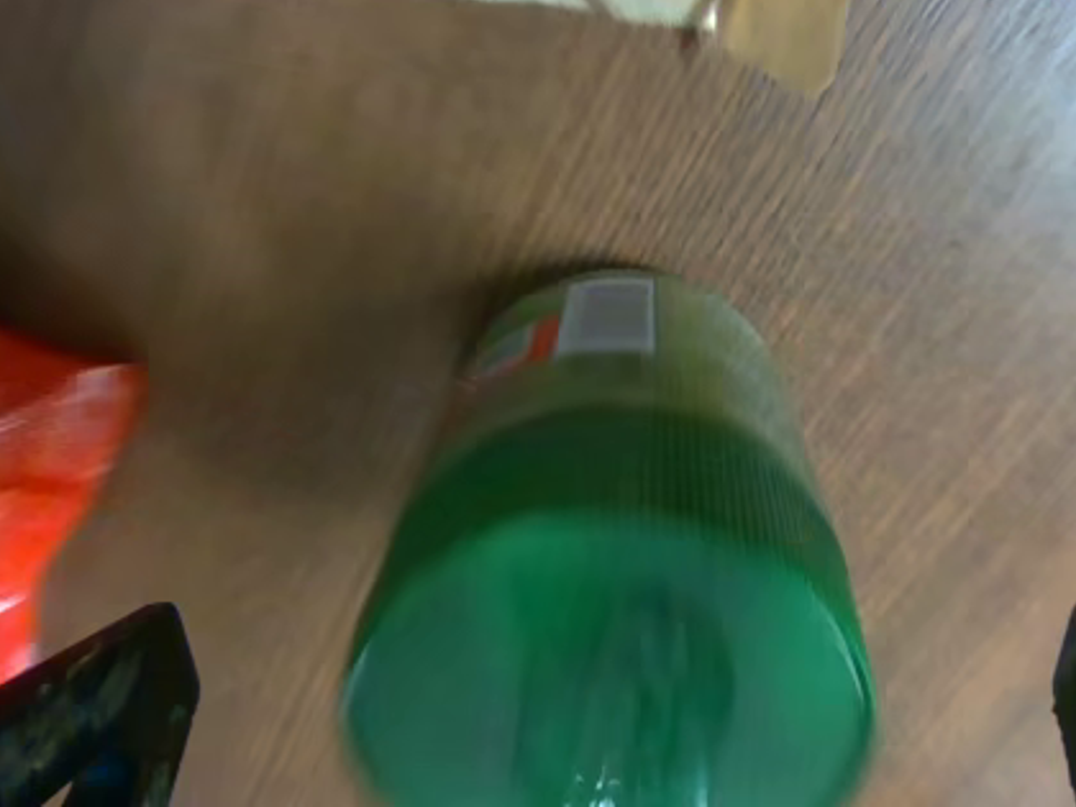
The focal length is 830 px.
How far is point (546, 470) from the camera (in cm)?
9.7
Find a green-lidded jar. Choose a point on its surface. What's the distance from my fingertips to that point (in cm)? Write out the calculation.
Where the fingertips would meet: at (631, 649), depth ≈ 9.5 cm
Green-lidded jar: at (608, 654), depth ≈ 9.3 cm
Ahead = object depth − fingertip depth = 9.3 − 9.5 = -0.2 cm
Right of the fingertips ≈ -0.3 cm
Down from the fingertips ≈ 0.0 cm
Distance = √(ahead² + right² + down²) = √((-0.2)² + (-0.3)² + 0.0²) = 0.4 cm
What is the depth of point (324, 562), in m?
0.194
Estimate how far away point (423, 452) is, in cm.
18.1
